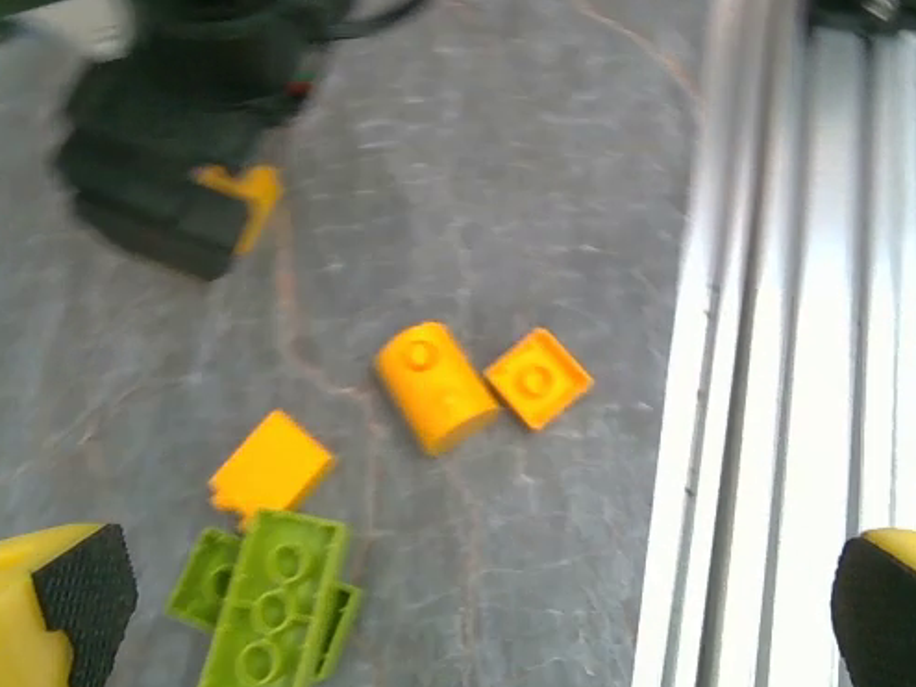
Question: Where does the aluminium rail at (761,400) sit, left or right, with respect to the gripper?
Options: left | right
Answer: right

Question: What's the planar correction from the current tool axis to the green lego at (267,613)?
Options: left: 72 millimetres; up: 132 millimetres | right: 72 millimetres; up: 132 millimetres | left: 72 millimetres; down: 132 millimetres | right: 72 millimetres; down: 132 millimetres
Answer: left: 72 millimetres; down: 132 millimetres

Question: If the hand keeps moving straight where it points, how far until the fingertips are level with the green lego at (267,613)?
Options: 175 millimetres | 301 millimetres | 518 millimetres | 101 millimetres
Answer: 101 millimetres

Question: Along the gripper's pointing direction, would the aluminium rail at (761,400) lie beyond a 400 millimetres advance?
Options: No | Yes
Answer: No

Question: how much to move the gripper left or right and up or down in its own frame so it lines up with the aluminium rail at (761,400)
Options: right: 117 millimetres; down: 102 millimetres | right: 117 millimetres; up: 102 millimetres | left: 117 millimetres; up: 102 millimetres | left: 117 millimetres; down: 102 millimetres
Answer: right: 117 millimetres; down: 102 millimetres

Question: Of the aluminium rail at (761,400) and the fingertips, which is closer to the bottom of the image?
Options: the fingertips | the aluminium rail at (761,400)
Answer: the fingertips

